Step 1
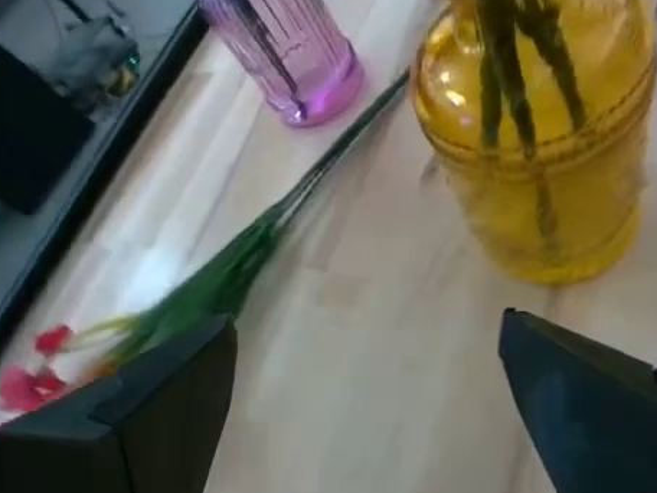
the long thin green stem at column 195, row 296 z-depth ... 0.25 m
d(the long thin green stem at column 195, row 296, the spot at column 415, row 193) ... 0.13 m
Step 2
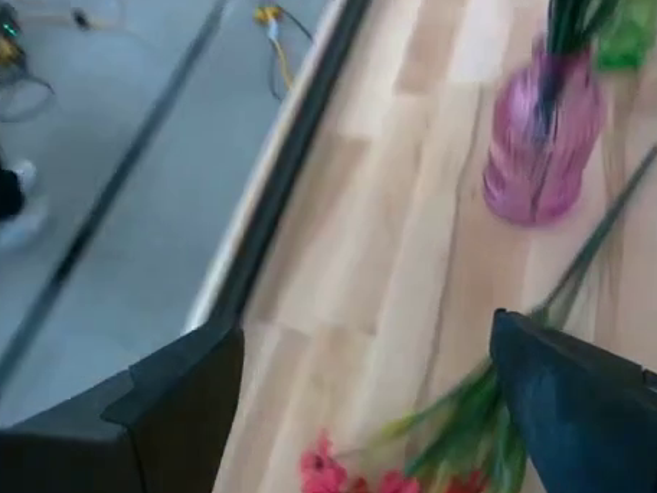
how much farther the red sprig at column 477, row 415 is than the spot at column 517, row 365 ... 0.17 m
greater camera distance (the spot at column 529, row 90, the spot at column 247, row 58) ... the spot at column 247, row 58
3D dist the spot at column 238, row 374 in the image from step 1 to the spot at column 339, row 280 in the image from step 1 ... 0.07 m
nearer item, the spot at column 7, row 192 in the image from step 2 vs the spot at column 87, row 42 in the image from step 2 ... the spot at column 7, row 192 in the image from step 2
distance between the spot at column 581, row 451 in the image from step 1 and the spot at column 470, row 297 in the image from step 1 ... 0.12 m
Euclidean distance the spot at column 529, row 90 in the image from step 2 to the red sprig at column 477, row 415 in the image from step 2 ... 0.18 m
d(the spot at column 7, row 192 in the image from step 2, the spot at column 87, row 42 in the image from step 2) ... 0.85 m
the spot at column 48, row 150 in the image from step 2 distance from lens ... 1.80 m
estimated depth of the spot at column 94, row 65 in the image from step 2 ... 1.98 m
